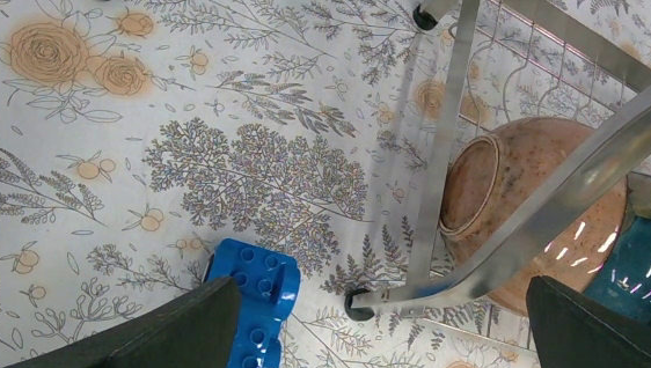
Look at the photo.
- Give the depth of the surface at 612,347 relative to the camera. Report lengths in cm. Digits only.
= 8.5
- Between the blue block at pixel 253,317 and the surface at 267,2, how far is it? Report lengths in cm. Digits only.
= 23.8
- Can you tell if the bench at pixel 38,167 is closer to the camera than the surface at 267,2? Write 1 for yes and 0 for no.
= 1
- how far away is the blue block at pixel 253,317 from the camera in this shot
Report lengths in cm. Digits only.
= 30.4
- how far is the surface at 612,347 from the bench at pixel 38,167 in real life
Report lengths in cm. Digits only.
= 32.3
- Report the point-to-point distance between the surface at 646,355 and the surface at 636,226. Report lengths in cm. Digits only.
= 24.1
